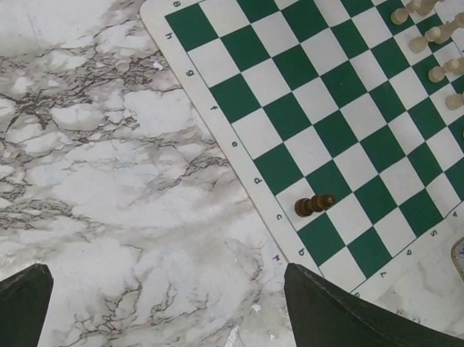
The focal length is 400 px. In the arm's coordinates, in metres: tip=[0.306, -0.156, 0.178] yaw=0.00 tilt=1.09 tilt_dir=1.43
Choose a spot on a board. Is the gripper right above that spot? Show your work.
Board: pixel (342, 100)
Where the gripper would land: (120, 288)
Offset right in the picture: about 0.209 m
Offset up in the picture: about 0.181 m
Picture right, in the arm's axes = (cos(yaw), sin(yaw)) = (cos(0.00), sin(0.00)) = (1.000, 0.000)
Picture up, in the arm's axes = (-sin(yaw), cos(yaw)) = (0.000, 1.000)
Move = offset right * picture right + offset up * picture up = 0.209 * (1.000, 0.000) + 0.181 * (0.000, 1.000) = (0.209, 0.181) m
Goal = tip + move = (0.306, -0.156) + (0.209, 0.181) = (0.515, 0.025) m
Distance to move = sqrt(0.209^2 + 0.181^2) = 0.276 m
Lined up (within 0.02 m)? 0.276 >= 0.02, so no
